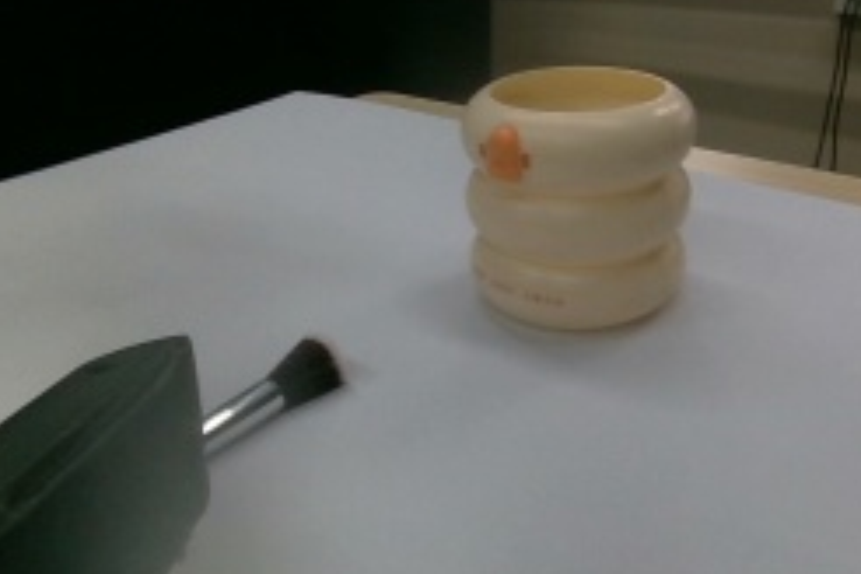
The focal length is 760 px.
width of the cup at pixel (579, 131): 0.10 m
